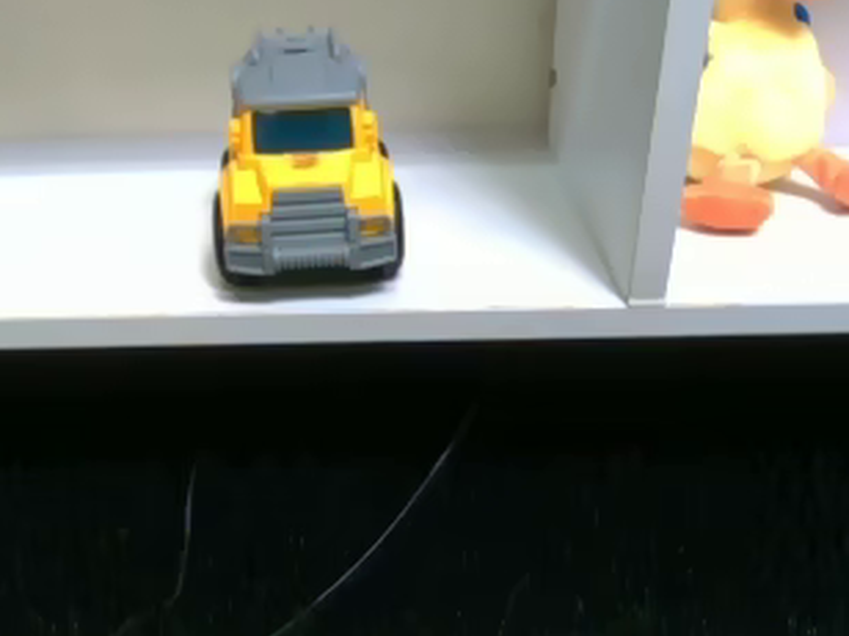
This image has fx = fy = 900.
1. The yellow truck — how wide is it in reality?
~5.3 cm
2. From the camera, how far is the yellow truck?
~28.2 cm
